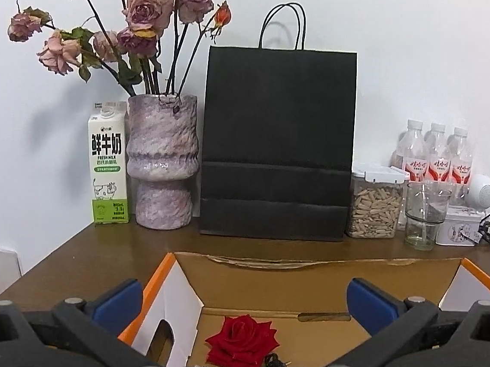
Someone sees this photo reflected in a mirror. Which half, right or left, should they look at to find the flower vase? Answer: Right
If this photo were flipped top-to-bottom, on which side would the milk carton @ (105, 124) appear, right or left? Answer: Left
